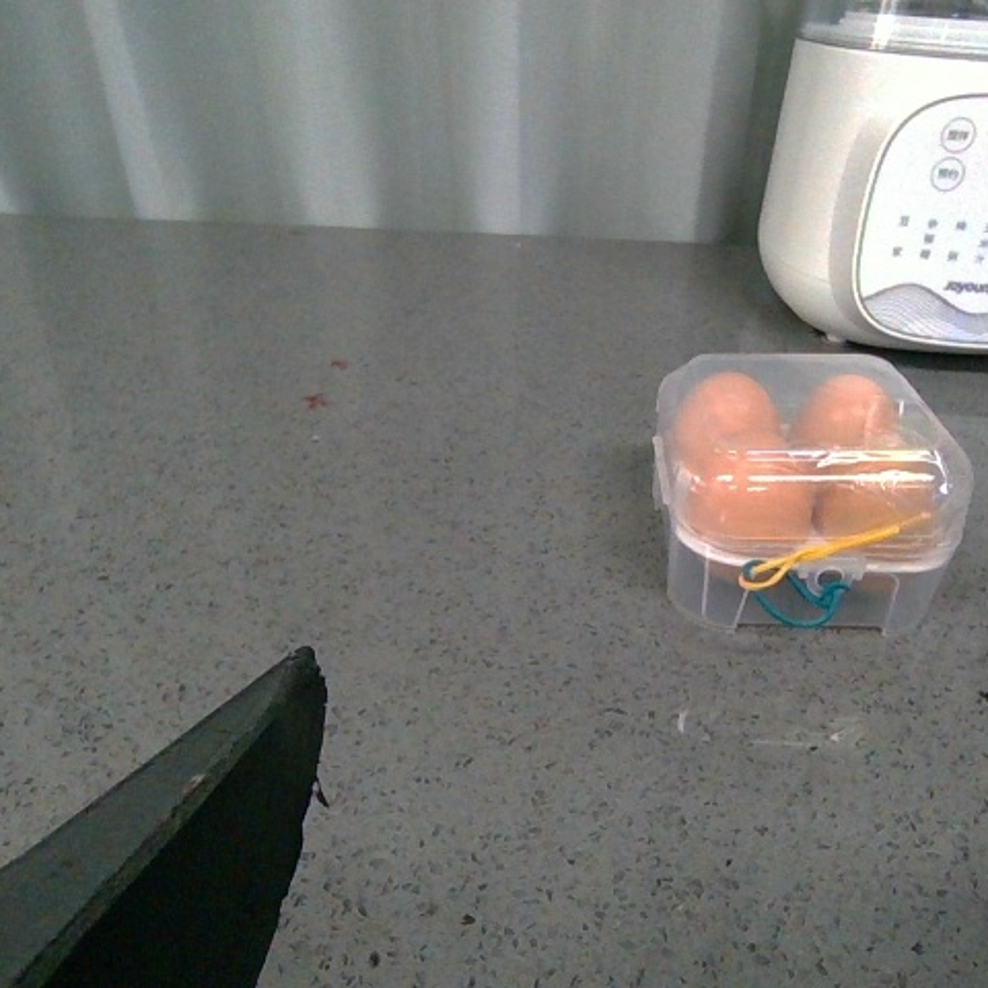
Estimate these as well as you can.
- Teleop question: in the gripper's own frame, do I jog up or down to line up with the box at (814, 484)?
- down
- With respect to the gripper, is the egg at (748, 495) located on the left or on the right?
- right
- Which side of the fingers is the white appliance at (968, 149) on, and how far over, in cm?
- right by 18.8 cm
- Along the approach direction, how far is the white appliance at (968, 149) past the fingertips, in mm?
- 376 mm
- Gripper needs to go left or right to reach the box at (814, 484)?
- right
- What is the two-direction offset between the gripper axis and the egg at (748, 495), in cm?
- right by 4.3 cm and down by 5.8 cm
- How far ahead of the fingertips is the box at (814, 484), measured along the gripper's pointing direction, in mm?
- 154 mm
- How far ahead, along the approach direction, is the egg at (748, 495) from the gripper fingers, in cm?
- 15.1 cm
